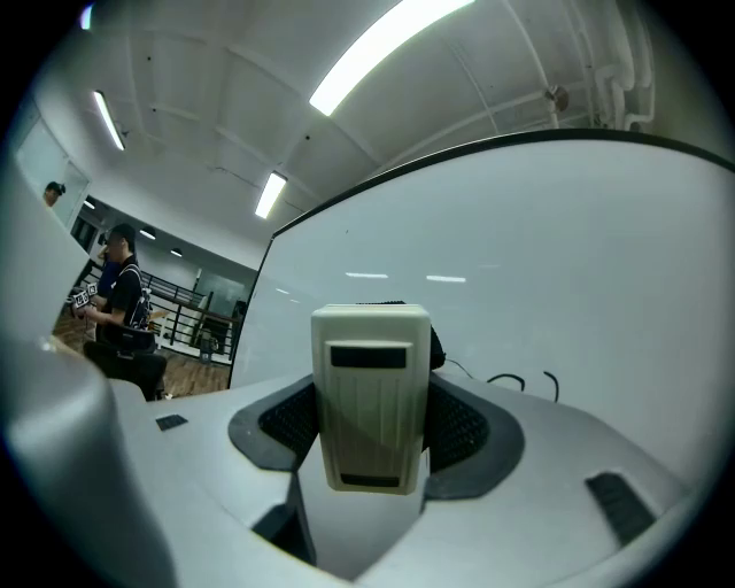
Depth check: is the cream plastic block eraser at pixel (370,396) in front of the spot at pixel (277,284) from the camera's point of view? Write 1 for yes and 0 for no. 1
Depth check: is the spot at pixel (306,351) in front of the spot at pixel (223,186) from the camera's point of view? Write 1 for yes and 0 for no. 1
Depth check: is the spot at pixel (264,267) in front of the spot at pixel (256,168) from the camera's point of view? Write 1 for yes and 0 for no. 1
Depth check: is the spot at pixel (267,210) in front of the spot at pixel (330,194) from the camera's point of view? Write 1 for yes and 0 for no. 1
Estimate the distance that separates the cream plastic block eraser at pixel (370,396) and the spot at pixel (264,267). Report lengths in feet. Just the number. 1.8
